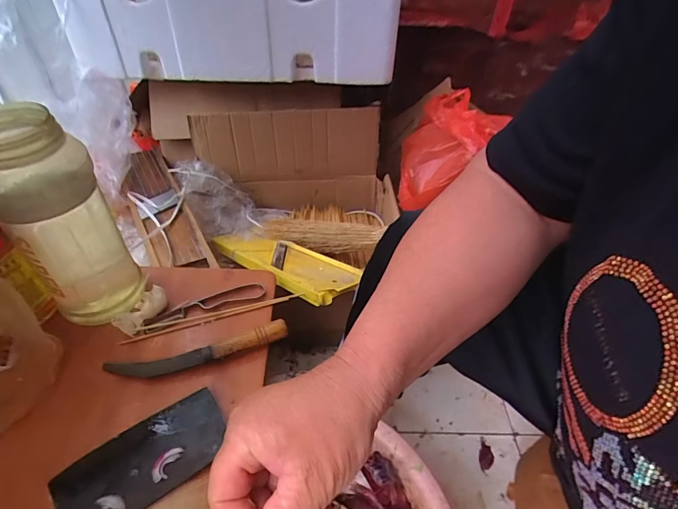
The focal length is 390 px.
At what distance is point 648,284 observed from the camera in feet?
0.62

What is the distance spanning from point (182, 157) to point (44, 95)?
25.8cm

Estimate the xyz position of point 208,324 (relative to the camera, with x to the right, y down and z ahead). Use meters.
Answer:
(-0.177, 0.095, 0.510)

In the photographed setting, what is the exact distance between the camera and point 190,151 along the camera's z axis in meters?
0.84

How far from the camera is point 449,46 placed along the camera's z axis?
1294 mm

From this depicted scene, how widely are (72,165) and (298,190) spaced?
1.762 feet

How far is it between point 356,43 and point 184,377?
1.915 ft

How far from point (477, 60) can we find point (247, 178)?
968mm

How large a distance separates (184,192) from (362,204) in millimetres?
388

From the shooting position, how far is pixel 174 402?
0.42 meters

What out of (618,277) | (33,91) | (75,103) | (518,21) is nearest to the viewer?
(618,277)

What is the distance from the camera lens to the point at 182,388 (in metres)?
0.44

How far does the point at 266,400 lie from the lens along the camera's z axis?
215mm

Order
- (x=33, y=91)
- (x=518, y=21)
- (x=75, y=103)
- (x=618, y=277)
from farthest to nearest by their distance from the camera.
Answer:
(x=518, y=21) → (x=75, y=103) → (x=33, y=91) → (x=618, y=277)

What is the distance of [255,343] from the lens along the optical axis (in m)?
0.47

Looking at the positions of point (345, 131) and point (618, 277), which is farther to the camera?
point (345, 131)

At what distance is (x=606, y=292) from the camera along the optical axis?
0.21m

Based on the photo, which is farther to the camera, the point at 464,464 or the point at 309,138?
the point at 309,138

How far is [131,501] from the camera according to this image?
0.35 meters

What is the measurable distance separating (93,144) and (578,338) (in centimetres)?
82.8

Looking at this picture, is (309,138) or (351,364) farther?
(309,138)

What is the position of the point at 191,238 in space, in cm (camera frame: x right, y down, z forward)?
(-26.4, -2.7, 68.0)

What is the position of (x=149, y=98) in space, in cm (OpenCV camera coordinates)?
(-39.4, -32.1, 80.3)
